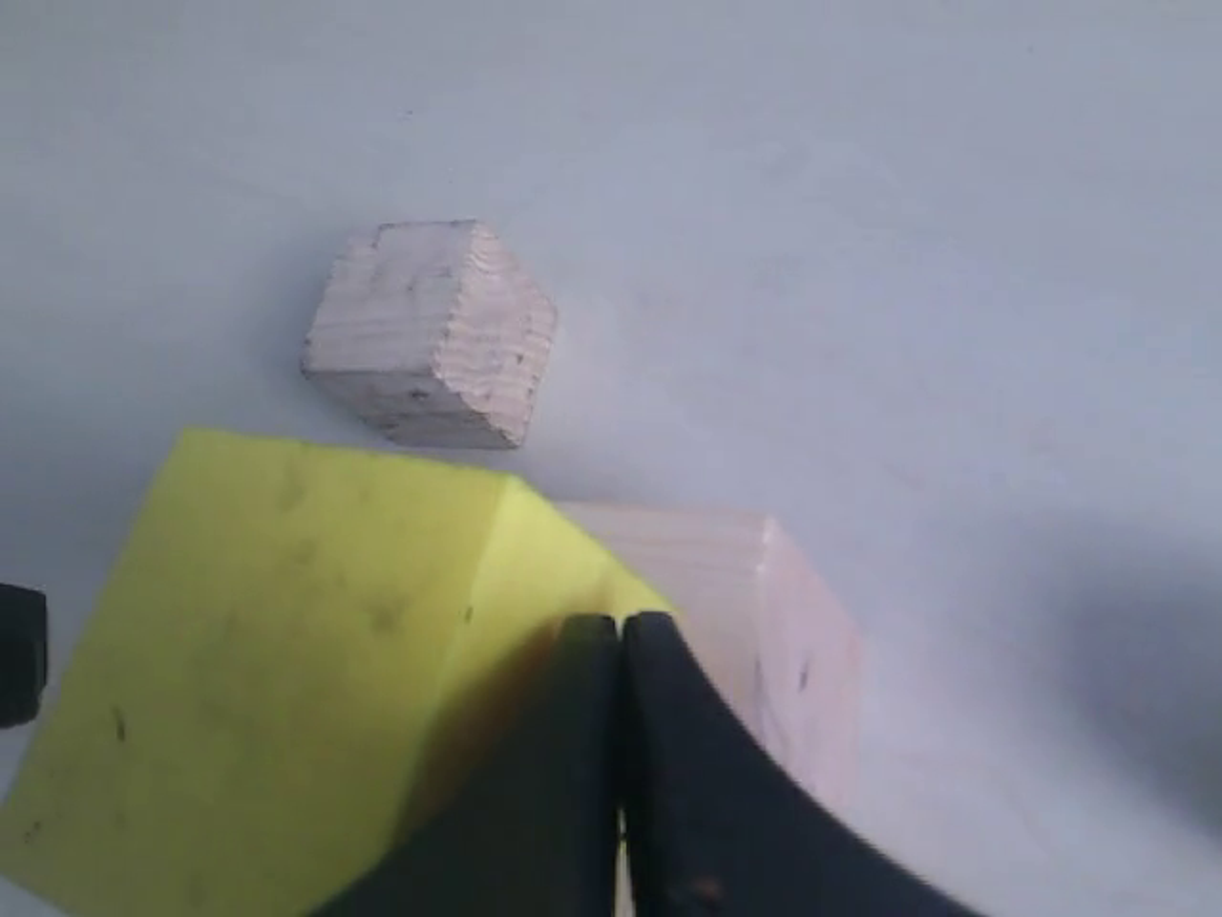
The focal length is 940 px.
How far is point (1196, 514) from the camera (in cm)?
20.4
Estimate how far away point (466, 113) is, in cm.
37.6
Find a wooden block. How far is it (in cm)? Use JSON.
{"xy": [430, 335], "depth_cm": 25.7}
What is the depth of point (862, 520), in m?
0.235
